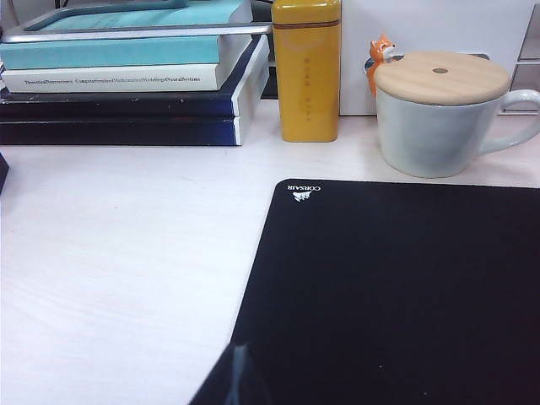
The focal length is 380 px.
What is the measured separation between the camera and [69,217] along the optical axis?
35.6 centimetres

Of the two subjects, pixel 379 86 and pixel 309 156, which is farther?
pixel 309 156

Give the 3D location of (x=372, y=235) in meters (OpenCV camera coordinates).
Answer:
(0.073, 0.026, 0.289)

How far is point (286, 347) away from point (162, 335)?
8.1 centimetres

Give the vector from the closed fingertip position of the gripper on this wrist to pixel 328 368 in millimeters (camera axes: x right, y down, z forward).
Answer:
(38, 53, 113)

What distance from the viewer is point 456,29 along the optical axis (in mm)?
362

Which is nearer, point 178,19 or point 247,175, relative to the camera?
point 247,175

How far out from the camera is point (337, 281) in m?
0.257

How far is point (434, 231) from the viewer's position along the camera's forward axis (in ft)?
0.941

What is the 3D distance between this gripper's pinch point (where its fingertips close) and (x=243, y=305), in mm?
155

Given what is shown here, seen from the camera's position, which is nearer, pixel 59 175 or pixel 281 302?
pixel 281 302

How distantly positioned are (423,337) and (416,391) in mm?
32

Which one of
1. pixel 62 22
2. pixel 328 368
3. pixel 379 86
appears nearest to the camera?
pixel 328 368

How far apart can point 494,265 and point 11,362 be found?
0.316 metres

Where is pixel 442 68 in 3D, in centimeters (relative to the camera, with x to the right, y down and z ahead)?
(13.9, -11.0, 31.9)

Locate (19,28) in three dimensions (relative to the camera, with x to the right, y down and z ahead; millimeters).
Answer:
(-303, -205, 454)

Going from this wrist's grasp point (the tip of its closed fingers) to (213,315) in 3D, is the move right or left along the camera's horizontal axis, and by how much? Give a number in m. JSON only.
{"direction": "left", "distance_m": 0.031}

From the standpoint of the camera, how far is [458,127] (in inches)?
12.01

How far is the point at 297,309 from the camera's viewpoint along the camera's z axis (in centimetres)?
24.2

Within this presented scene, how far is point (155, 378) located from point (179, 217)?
14.9 cm

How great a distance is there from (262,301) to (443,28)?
304 millimetres

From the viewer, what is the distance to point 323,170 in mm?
370

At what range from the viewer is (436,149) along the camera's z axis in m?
0.320

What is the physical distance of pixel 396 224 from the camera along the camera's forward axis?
0.296 m

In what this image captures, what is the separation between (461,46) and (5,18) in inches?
29.46

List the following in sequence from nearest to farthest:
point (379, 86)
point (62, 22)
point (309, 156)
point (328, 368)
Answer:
1. point (328, 368)
2. point (379, 86)
3. point (309, 156)
4. point (62, 22)

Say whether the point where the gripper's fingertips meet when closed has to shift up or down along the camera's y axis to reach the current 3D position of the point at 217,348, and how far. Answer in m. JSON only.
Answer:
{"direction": "down", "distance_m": 0.051}
